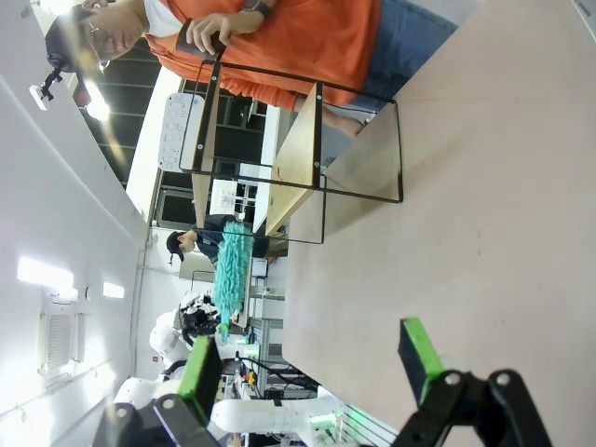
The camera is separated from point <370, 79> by 73.8 cm.
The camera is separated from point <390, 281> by 55.1 cm.
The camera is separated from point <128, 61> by 517.9 cm.
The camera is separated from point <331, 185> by 90.8 cm.
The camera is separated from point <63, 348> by 258.9 cm.
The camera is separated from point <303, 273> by 106.6 cm.
